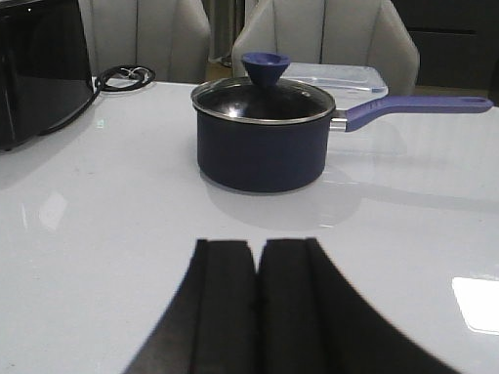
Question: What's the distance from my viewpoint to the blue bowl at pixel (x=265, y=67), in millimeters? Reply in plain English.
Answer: The blue bowl at pixel (x=265, y=67) is at a depth of 559 millimeters.

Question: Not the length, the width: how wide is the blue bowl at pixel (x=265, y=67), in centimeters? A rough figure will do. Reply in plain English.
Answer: The real width of the blue bowl at pixel (x=265, y=67) is roughly 5 centimeters.

